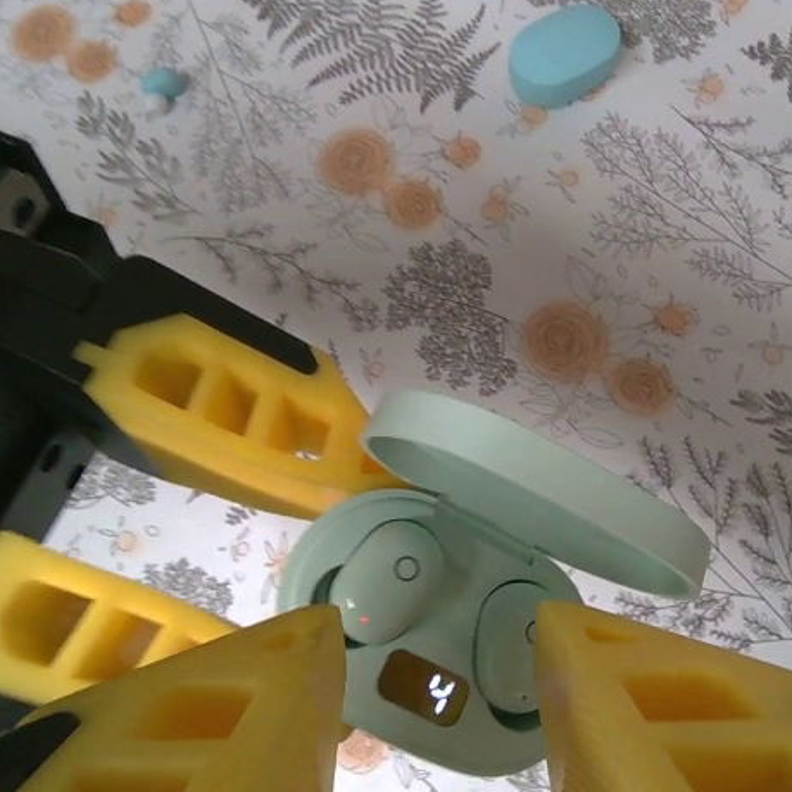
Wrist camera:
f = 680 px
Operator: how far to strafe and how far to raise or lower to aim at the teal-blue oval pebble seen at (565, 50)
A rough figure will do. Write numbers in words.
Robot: Right seven centimetres / up eight centimetres
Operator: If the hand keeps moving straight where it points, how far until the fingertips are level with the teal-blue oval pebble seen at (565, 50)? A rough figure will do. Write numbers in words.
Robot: Thirty-one centimetres
